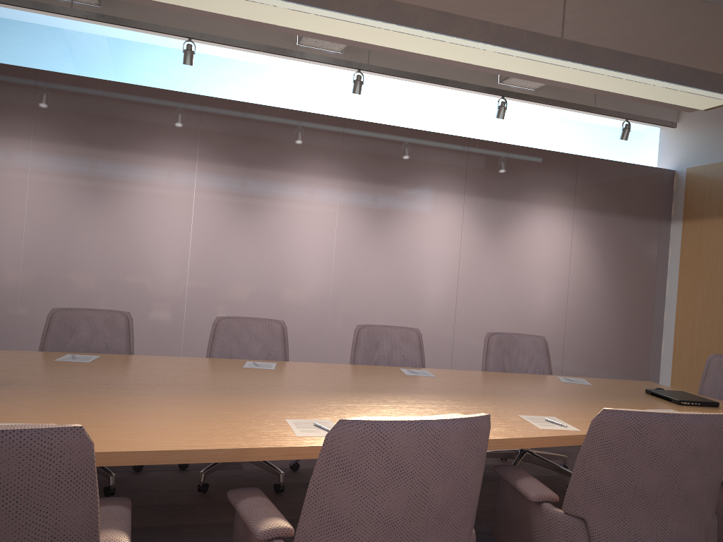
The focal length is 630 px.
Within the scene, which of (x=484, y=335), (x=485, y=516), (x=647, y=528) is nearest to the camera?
(x=647, y=528)

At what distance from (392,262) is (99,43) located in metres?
3.90

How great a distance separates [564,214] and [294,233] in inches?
137

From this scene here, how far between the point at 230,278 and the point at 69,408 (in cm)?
453

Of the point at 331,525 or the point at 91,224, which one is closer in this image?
the point at 331,525

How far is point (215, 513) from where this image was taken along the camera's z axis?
10.6ft

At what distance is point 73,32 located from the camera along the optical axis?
6451 mm

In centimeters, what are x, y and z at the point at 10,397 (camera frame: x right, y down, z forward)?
(-127, 46, 226)

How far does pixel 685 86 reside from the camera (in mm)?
3333

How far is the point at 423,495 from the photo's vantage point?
5.11ft

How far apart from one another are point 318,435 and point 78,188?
5.09 metres

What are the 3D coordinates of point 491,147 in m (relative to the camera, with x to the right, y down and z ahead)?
(1.58, -1.50, 7.60)

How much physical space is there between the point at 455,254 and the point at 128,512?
613 cm

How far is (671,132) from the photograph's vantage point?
858 centimetres

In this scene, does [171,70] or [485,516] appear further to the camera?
[171,70]

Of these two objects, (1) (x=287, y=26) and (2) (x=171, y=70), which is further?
(2) (x=171, y=70)

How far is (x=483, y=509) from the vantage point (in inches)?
142

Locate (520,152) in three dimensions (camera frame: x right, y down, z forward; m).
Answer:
(1.95, -1.47, 7.72)

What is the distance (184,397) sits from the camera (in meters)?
2.49

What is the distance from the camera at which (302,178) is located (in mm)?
6880

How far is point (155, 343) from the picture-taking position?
6.44 meters

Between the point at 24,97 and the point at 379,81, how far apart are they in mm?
3803

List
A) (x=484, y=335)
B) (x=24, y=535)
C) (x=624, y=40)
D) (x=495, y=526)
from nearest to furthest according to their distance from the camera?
(x=24, y=535) → (x=495, y=526) → (x=624, y=40) → (x=484, y=335)
